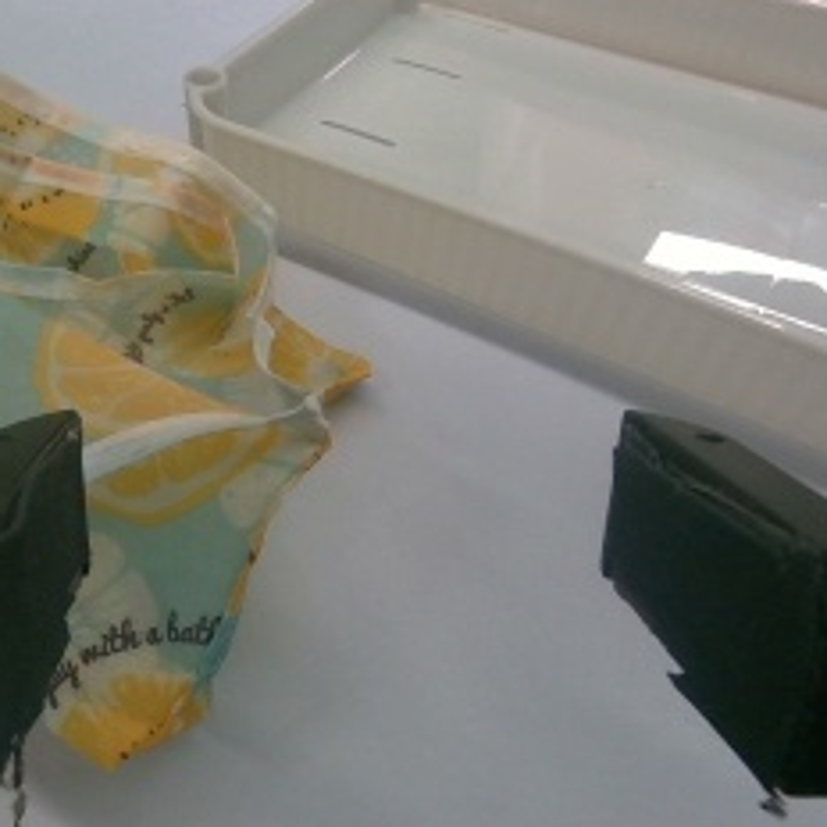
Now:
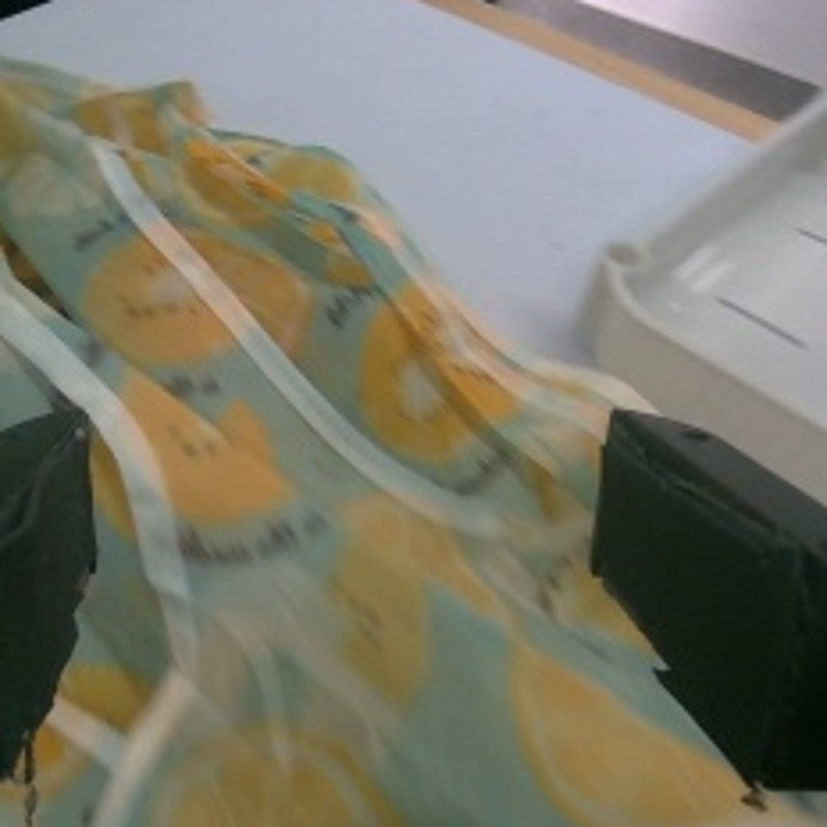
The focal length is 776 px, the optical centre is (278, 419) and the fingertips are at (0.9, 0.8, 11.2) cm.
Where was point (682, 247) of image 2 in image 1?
[277, 79]
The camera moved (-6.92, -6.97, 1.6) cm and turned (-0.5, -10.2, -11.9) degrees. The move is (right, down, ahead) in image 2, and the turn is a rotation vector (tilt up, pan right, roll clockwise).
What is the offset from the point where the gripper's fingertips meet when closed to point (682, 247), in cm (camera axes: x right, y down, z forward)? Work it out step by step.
Match in image 1: (277, 79)
Lens distortion: small
Without the rotation = (277, 79) rotated by (0.5, 10.2, 11.9) degrees = (489, 85)
Shift in x = 489 - 682 = -193 px
Pixels from centre = 489 - 278 = 211 px
Depth = (focal length * move right - pixels from centre * move ahead) / shift = (776 * (-6.92) - 211 * 1.6) / (-193) = (-5369.92 - 337.6) / (-193) = -5707.52 / (-193) = 29.6 cm
Right of the camera = (x - centre x) * depth / focal length = (682 - 278) * 29.6 / 776 = 15.4 cm
Down from the camera = (y - centre y) * depth / focal length = (247 - 419) * 29.6 / 776 = -6.6 cm
Offset = (right, down, depth) - fingertips = (15.4, -6.6, 29.6) - (0.9, 0.8, 11.2) = (14.5, -7.4, 18.4) cm
Between the fingers? no
